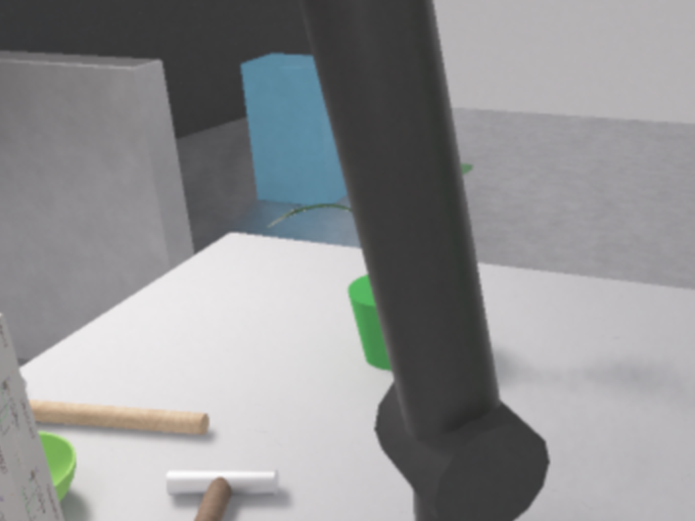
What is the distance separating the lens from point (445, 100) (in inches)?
19.53

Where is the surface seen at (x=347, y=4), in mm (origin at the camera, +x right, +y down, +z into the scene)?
(1, -133, 452)

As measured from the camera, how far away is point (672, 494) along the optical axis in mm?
807

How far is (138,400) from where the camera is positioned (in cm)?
106.0

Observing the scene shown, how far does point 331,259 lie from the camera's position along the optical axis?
4.707ft

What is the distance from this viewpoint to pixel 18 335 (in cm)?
246.2

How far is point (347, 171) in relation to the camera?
0.512 metres

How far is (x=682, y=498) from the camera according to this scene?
80.0 cm

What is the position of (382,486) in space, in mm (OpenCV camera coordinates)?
(37, 237, 861)

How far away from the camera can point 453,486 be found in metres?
0.571

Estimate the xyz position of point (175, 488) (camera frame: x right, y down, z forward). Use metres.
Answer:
(-0.175, 0.234, 0.864)

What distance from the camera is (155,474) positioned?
91.5cm
